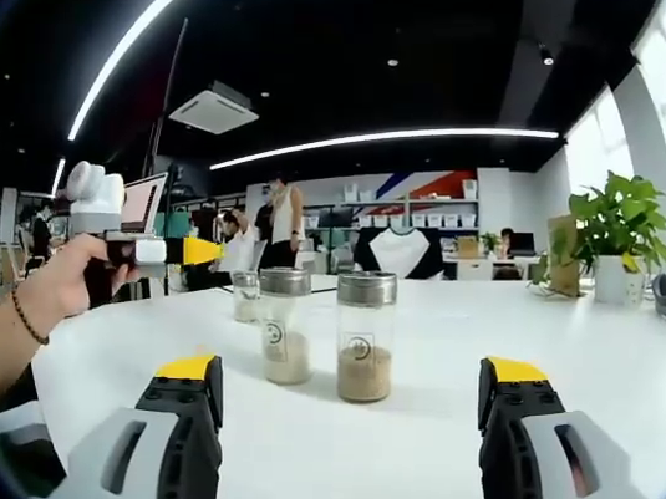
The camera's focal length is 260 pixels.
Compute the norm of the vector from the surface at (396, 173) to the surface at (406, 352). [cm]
about 492.0 cm
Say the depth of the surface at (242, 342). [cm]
about 36.5 cm
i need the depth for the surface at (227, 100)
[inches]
about 97.2 in
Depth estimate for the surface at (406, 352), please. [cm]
about 33.6 cm
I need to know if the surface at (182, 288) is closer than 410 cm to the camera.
yes
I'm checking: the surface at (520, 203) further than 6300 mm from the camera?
no
